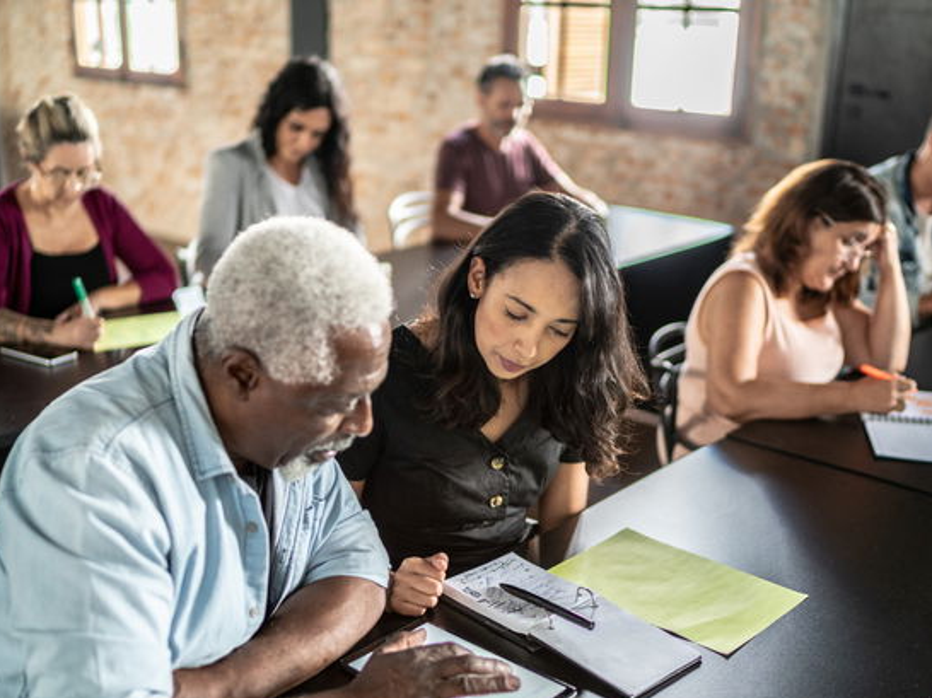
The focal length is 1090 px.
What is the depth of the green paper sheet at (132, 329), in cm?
305.3
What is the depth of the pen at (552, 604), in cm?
165.2
